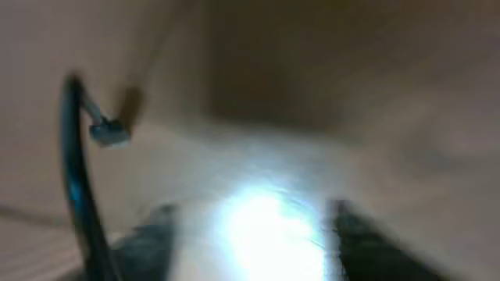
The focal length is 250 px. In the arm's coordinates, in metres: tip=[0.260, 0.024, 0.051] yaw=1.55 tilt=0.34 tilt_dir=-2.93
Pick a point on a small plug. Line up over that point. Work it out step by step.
Small plug: at (109, 133)
Where the gripper would land: (256, 185)
Offset right in the image: about -0.092 m
Offset up in the image: about 0.031 m
Image right, in the arm's axes = (cos(yaw), sin(yaw)) = (cos(1.55), sin(1.55)) = (0.021, 1.000)
Image up, in the arm's axes = (-sin(yaw), cos(yaw)) = (-1.000, 0.021)
Move = offset right * image right + offset up * image up = -0.092 * (0.021, 1.000) + 0.031 * (-1.000, 0.021) = (-0.033, -0.091) m
Goal = tip + move = (0.260, 0.024) + (-0.033, -0.091) = (0.227, -0.067) m
Distance to move = sqrt((-0.033)^2 + (-0.091)^2) = 0.097 m
Lined up already (within 0.02 m)? 0.097 >= 0.02, so no
